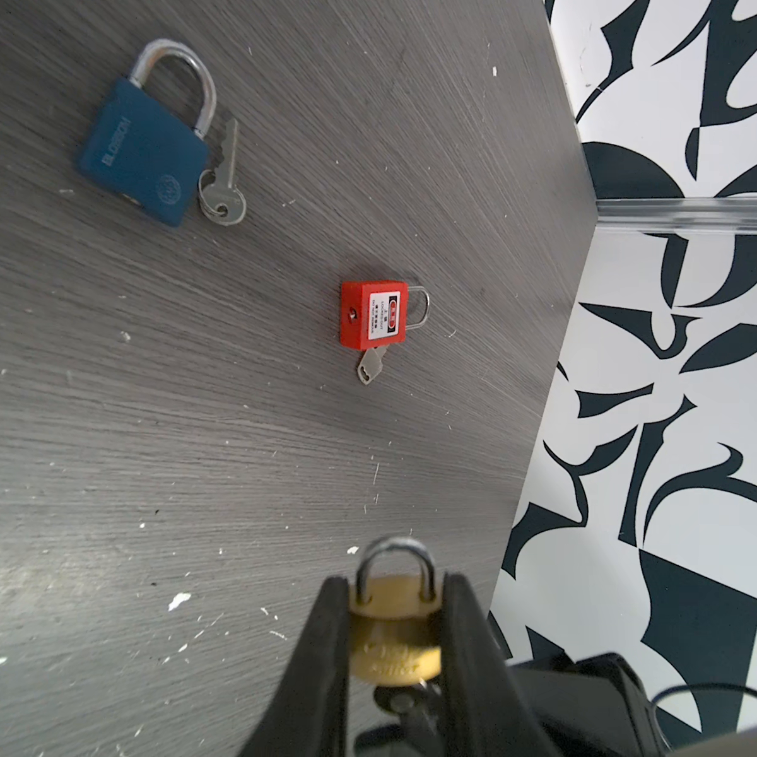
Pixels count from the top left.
From the viewpoint of this photo, the blue padlock at pixel (142, 156) is sixteen centimetres away.
Checking the key at pixel (222, 200) against the brass padlock at pixel (395, 603), the farther from the camera turns out to be the key.
